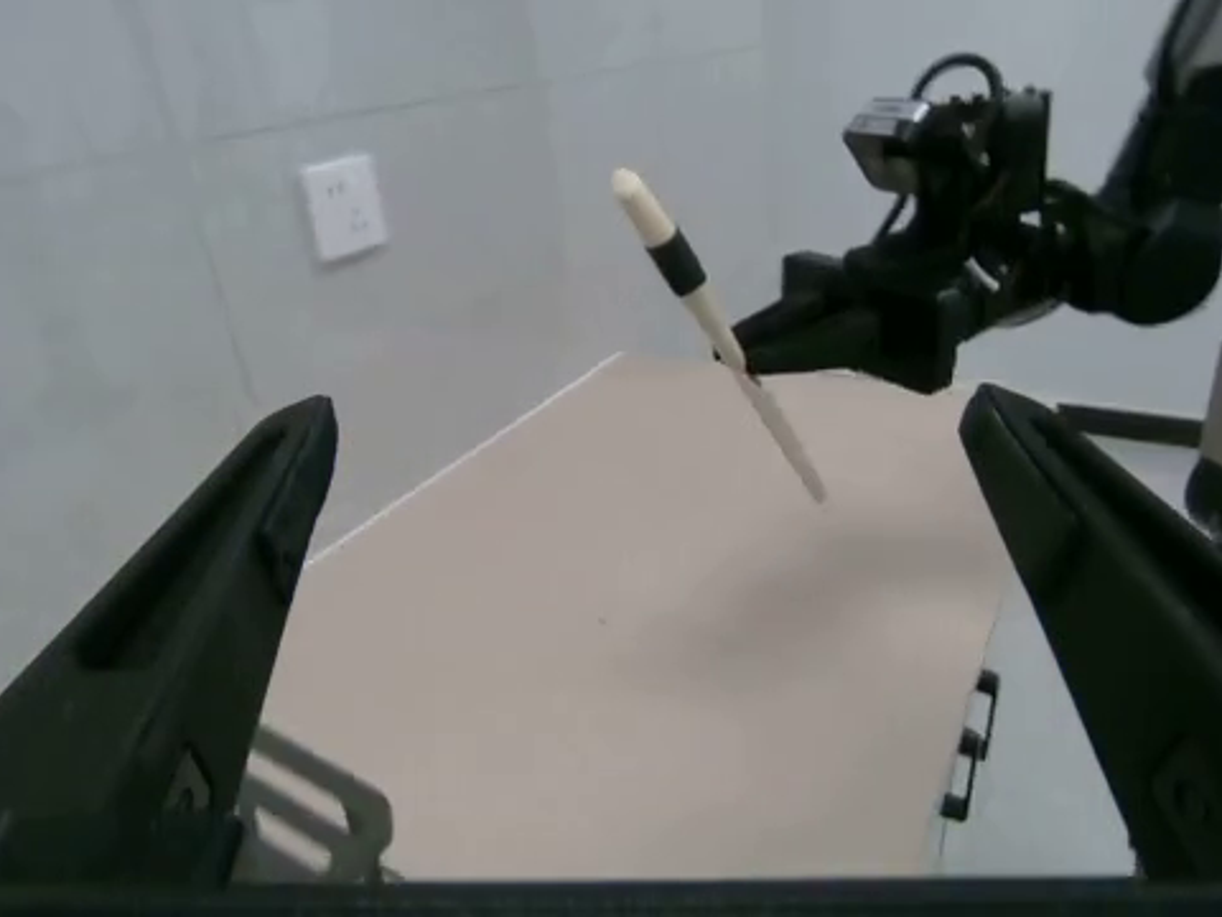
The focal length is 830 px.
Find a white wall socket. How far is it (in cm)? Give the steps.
Position in the image: (339, 182)
Endpoints: (335, 161), (354, 253)
Size in the image = √((354 − 335)² + (253 − 161)²) = 94 px
Real size ≈ 8.4 cm
Distance = focal length × real size ÷ size in the image = 830 × 8.4 ÷ 94 = 74.2 cm
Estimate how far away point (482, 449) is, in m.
1.03
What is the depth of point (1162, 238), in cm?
42.2
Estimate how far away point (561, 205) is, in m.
1.10
